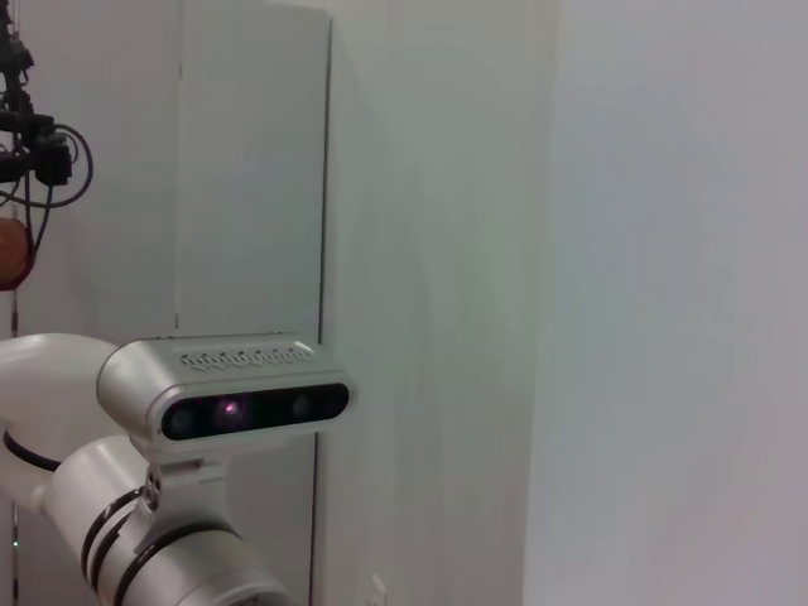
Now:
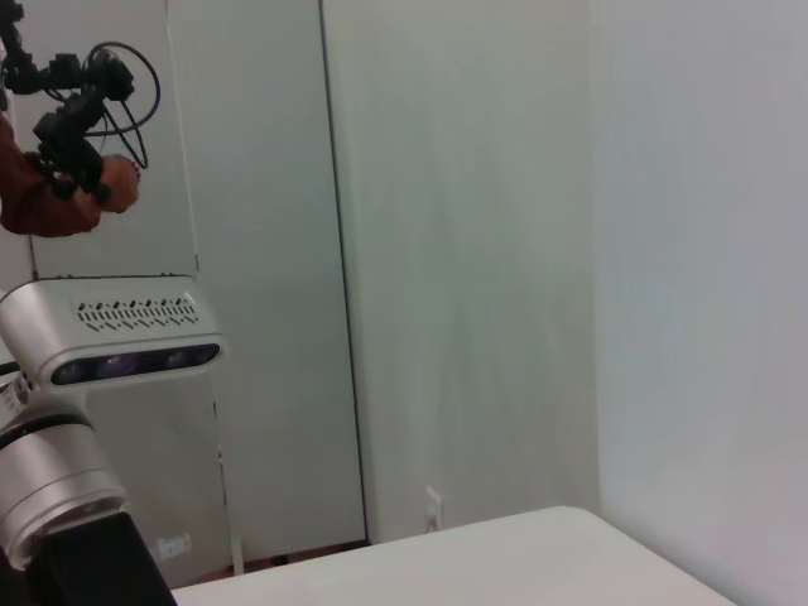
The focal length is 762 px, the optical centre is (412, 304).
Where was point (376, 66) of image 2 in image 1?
[372, 157]
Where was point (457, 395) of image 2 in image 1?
[411, 485]
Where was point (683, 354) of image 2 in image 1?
[604, 494]
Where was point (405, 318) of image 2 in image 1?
[371, 400]
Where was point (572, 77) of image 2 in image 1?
[544, 203]
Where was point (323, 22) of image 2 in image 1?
[328, 107]
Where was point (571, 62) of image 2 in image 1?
[544, 189]
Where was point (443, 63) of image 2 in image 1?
[432, 167]
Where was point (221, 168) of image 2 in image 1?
[212, 232]
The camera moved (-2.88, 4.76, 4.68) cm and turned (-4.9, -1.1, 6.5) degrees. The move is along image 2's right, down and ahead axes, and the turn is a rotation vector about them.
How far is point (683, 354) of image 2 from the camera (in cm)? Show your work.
Match in image 1: (604, 494)
Lens distortion: small
Without the rotation = (604, 494) rotated by (4.9, 1.1, -6.5) degrees = (633, 404)
Shift in x = 633 − 683 = -50 px
Pixels from centre = 633 − 412 = 221 px
Depth = (focal length × move right − pixels from centre × move ahead) ÷ shift = (762 × (-2.88) − 221 × 4.68) ÷ (-50) = (-2194.56 − 1034.28) ÷ (-50) = -3228.84 ÷ (-50) = 64.6 cm
